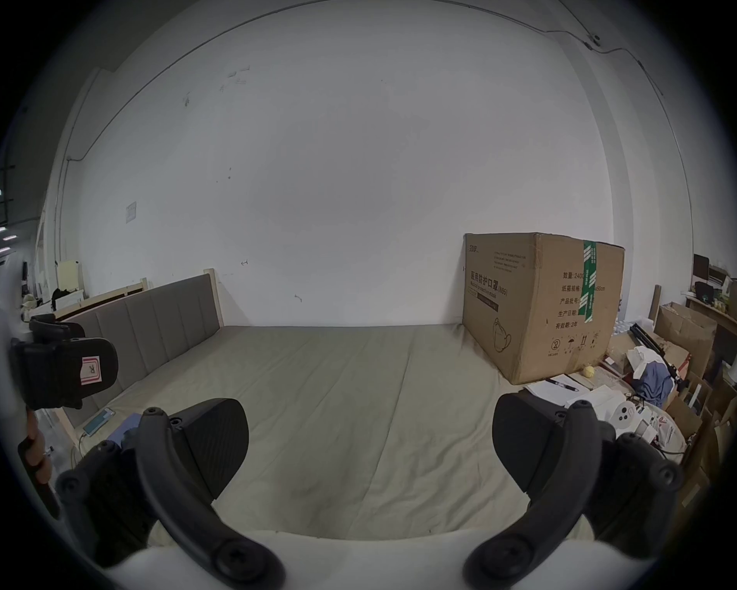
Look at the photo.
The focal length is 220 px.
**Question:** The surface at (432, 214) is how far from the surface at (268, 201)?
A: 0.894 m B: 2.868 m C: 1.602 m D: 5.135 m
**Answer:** A

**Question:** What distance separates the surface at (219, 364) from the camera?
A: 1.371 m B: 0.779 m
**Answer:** B

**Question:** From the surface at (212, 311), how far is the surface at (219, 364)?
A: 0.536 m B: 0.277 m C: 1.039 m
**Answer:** A

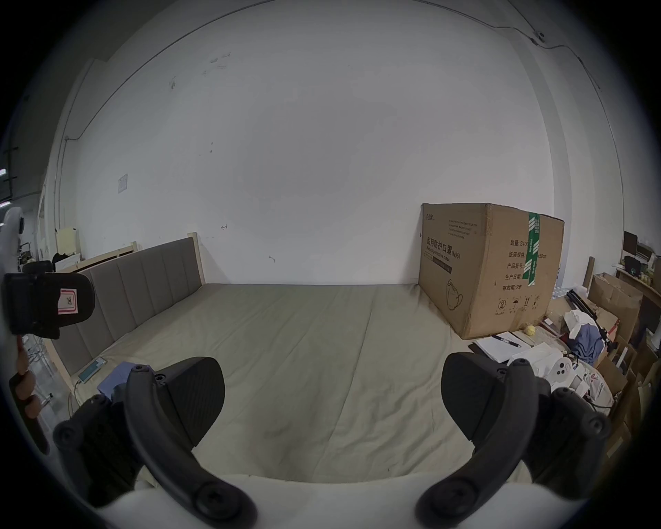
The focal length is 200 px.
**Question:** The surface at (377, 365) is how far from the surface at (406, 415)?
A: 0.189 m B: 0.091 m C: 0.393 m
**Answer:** A

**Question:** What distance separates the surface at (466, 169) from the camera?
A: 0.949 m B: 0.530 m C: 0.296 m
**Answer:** A

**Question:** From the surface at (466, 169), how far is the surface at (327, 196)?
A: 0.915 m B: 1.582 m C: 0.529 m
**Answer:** A

